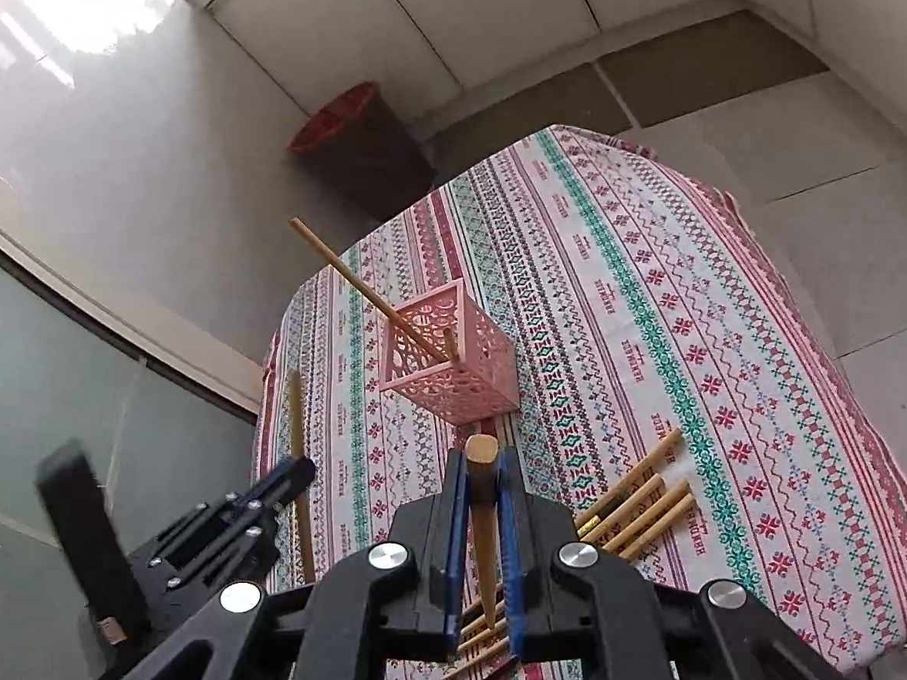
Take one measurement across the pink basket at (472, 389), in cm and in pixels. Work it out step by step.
Actual size ≈ 11.5 cm
Opposite edges: (426, 294), (462, 423)
Size in the image = √((462 - 426)² + (423 - 294)²) = 134 px
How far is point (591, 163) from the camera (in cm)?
51.0
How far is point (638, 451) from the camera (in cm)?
33.2
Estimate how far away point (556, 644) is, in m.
0.065
